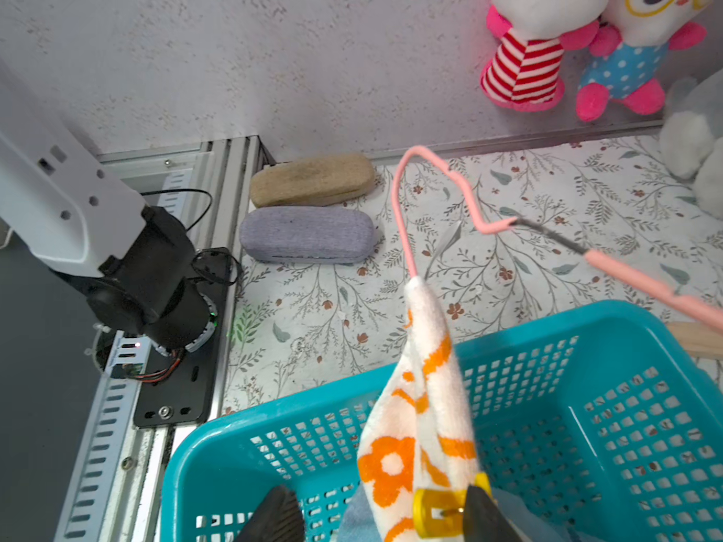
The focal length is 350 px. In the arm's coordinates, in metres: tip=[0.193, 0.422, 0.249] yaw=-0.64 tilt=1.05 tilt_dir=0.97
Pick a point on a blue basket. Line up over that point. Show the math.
Blue basket: at (613, 435)
Where the gripper would land: (395, 537)
Error right in the image ≈ 0.179 m
Error up in the image ≈ 0.070 m
Image right, in the arm's axes = (cos(yaw), sin(yaw)) = (cos(-0.64), sin(-0.64)) = (0.802, -0.597)
Image up, in the arm's axes = (-sin(yaw), cos(yaw)) = (0.597, 0.802)
Move = error right × image right + error up × image up = 0.179 × (0.802, -0.597) + 0.070 × (0.597, 0.802) = (0.185, -0.051) m
Goal = tip + move = (0.193, 0.422) + (0.185, -0.051) = (0.378, 0.371) m
Length of the move = √(0.185² + (-0.051)²) = 0.192 m
Already lined up (within 0.02 m)? 0.192 ≥ 0.02, so no
